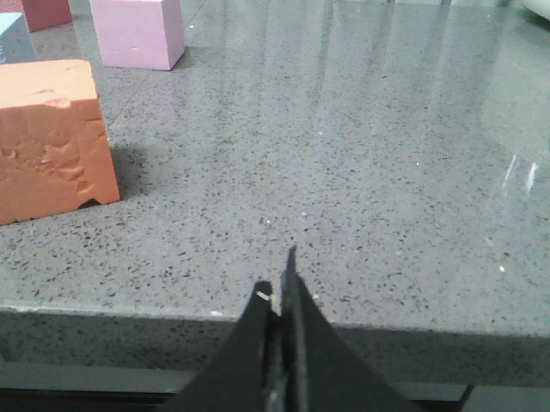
- Compared with the jaws, is the large orange cube seen at (x=56, y=162) on the left or the right?
A: right B: left
- B
- In the tool frame, what's the up-or-down component of the offset to the large orange cube seen at (x=56, y=162) from the tool axis?
- 1.4 cm up
